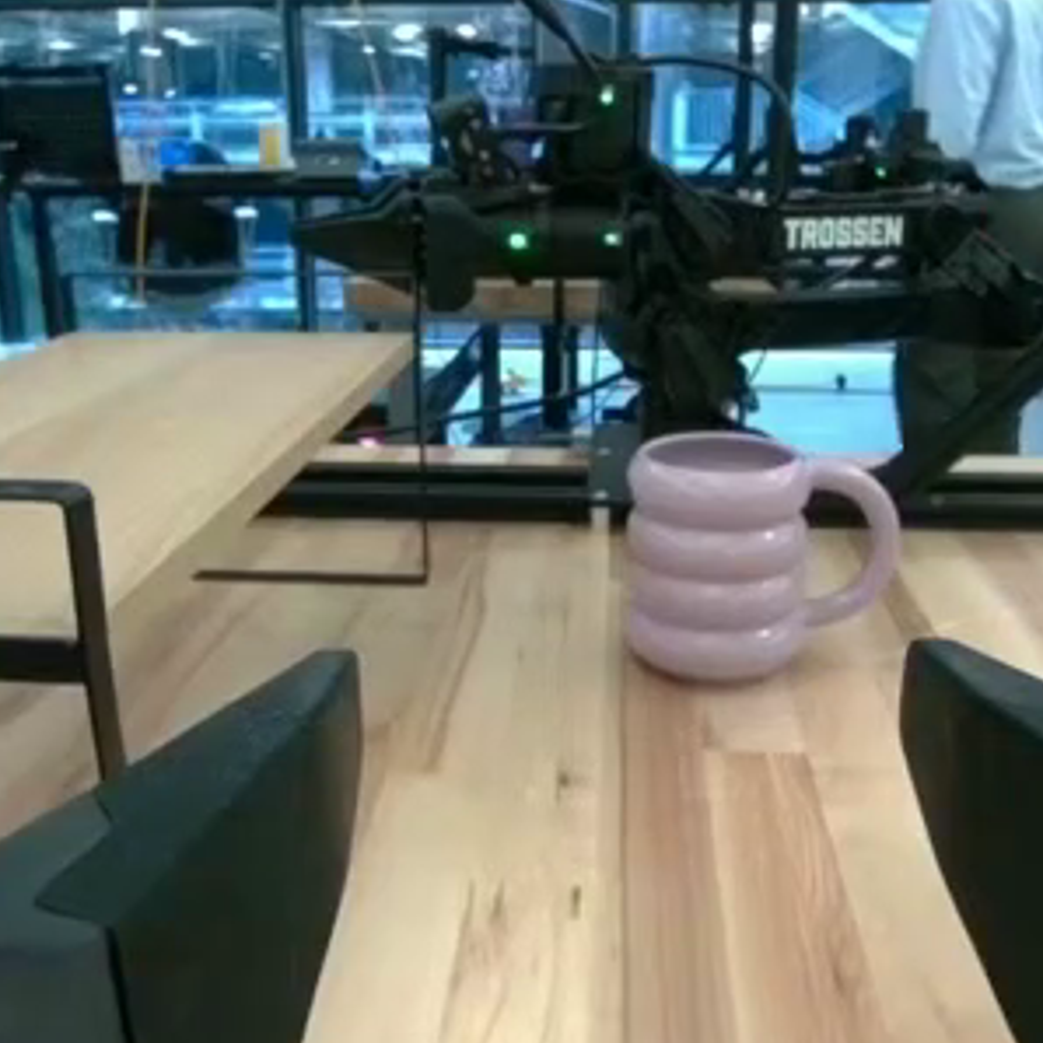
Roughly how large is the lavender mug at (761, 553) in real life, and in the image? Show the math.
Real size ≈ 12.2 cm
Endpoints: (759, 682), (764, 437)
Apparent size = sqrt((764 - 759)^2 + (682 - 437)^2) = 245 px
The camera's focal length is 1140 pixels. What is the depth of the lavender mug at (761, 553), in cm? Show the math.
Depth = focal length * real size / apparent size = 1140 * 12.2 / 245 = 56.8 cm
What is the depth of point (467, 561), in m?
0.71
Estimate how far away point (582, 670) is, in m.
0.56
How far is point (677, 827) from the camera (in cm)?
43.6
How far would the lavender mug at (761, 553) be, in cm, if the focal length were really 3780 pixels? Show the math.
Depth = focal length * real size / apparent size = 3780 * 12.2 / 245 = 188.2 cm
